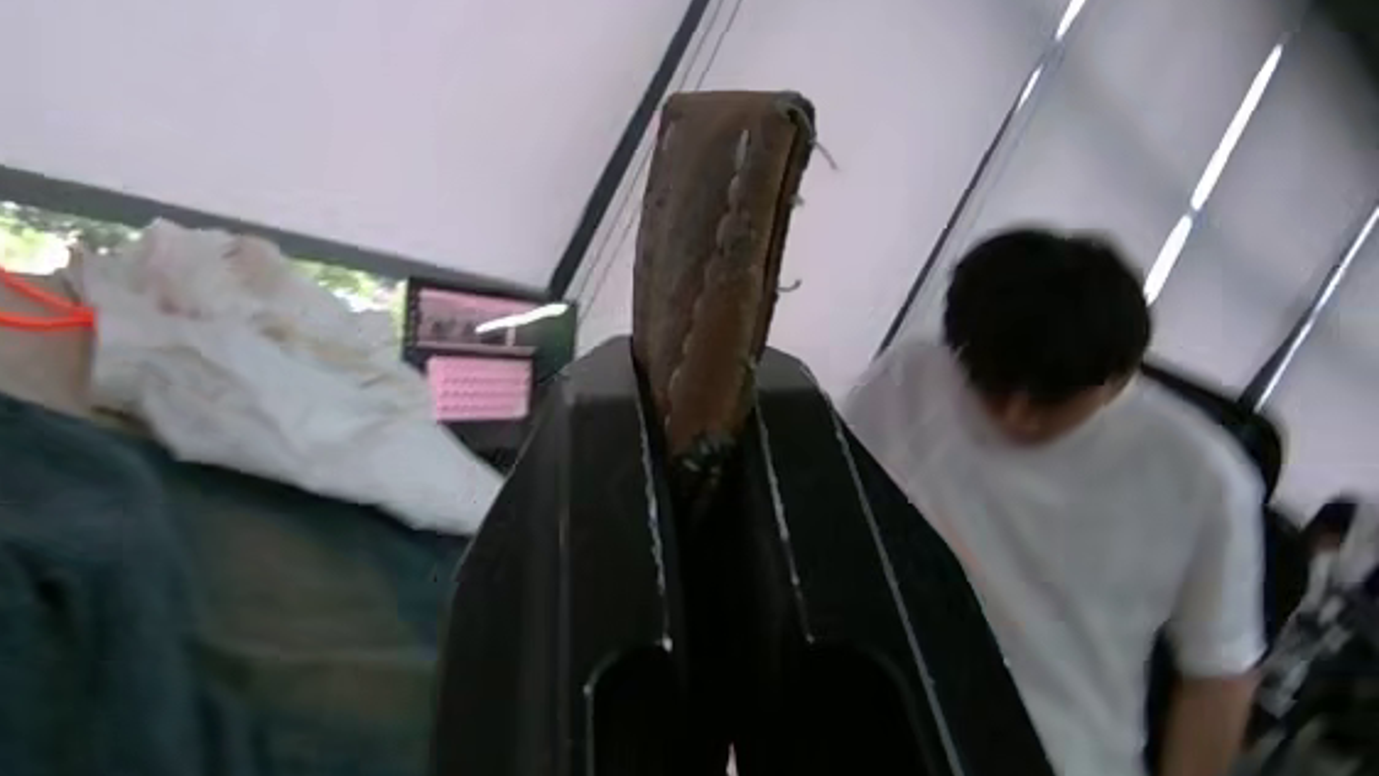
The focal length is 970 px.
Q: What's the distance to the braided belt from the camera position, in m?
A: Roughly 0.072 meters from the viewpoint.
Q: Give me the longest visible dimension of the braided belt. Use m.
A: 0.027 meters, roughly.
